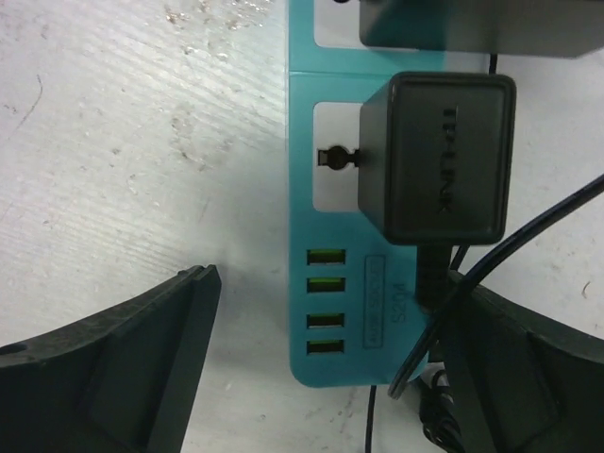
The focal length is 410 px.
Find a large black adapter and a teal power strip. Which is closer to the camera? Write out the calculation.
Large black adapter: at (438, 115), depth ≈ 8.0 cm
Teal power strip: at (358, 318), depth ≈ 13.6 cm
Comparison: 8.0 < 13.6
Answer: large black adapter
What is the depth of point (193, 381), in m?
0.13
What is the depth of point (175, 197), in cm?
15.2
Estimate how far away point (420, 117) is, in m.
0.08
